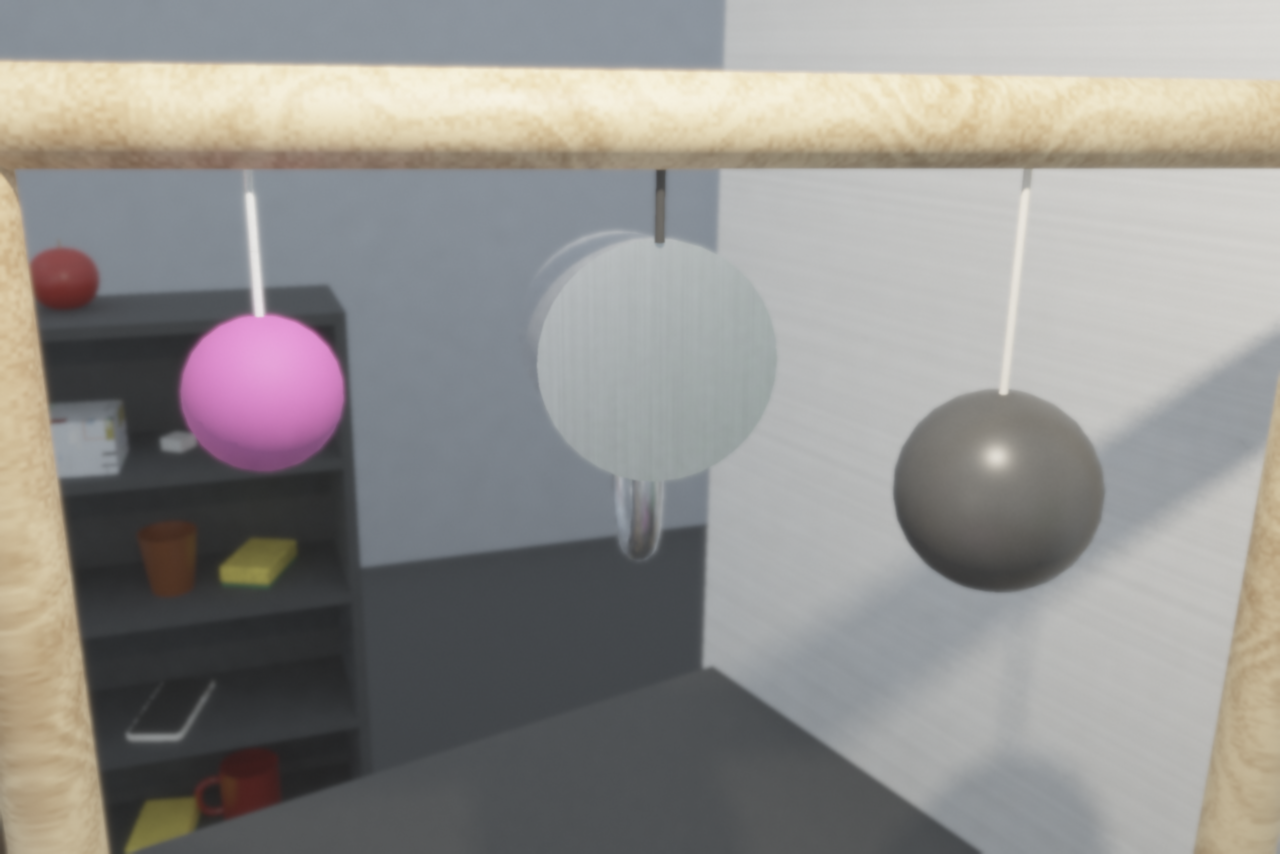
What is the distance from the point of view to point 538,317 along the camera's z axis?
0.351 metres

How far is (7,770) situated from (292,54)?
8.517ft

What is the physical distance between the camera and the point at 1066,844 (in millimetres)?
638

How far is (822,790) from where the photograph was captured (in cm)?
74.7

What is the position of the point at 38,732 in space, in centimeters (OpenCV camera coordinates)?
(-16.8, 8.5, 33.2)

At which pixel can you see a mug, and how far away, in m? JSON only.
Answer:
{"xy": [647, 364], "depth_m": 0.342}

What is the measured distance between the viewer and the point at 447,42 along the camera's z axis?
278.9cm

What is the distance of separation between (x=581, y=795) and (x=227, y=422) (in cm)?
49.3

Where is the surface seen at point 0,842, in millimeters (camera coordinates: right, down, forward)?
(-877, 570, 1634)

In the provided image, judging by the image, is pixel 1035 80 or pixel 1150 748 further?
pixel 1150 748

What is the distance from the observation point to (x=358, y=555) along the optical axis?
157.7 centimetres

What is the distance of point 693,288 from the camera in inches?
13.39

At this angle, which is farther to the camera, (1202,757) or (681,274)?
(1202,757)

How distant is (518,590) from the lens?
296.4 centimetres

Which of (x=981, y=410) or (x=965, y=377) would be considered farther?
(x=965, y=377)

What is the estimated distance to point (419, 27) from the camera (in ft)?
9.048

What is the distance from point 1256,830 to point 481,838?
1.393 ft

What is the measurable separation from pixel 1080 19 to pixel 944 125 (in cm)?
28.0
